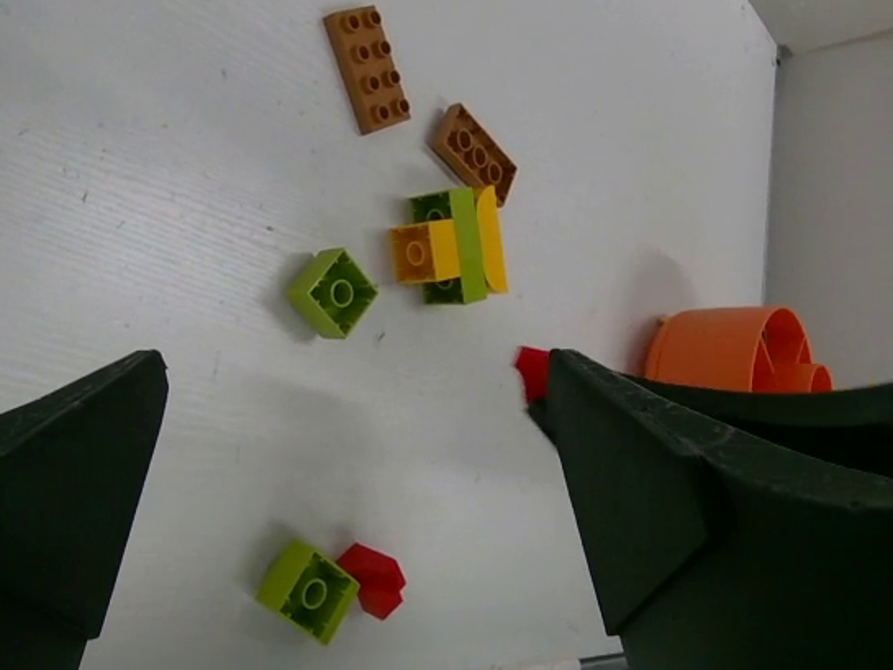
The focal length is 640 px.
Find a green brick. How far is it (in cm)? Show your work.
Position in the image: (308, 588)
Edge pixels: (272, 565), (344, 613)
Apparent size = √((344 − 272)² + (613 − 565)²) = 87 px
Actual size ≈ 4.2 cm
Distance = focal length × actual size / apparent size = 640 × 4.2 / 87 = 30.9 cm
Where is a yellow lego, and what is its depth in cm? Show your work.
Position in the image: (425, 248)
Edge pixels: (394, 258), (456, 247)
Apparent size = √((456 − 394)² + (258 − 247)²) = 63 px
Actual size ≈ 3.5 cm
Distance = focal length × actual size / apparent size = 640 × 3.5 / 63 = 35.6 cm
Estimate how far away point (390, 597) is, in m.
0.322
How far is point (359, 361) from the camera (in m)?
0.341
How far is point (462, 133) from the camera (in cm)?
38.6
